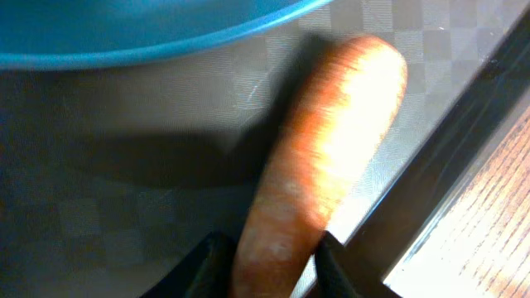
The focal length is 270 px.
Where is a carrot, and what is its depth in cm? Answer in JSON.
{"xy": [341, 117], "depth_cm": 7.8}
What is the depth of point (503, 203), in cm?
11.9
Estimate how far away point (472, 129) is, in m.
0.103
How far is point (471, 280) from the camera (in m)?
0.118
